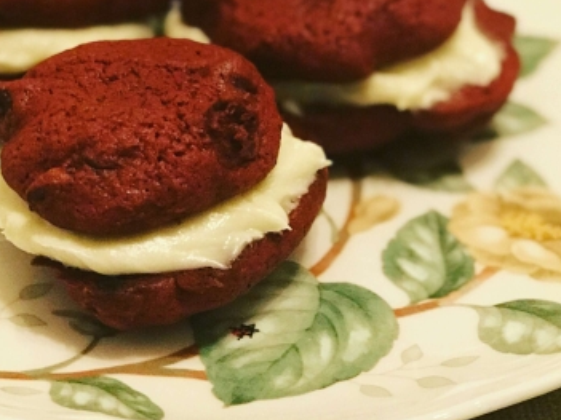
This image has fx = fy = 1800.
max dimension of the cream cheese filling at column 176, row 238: 58 millimeters
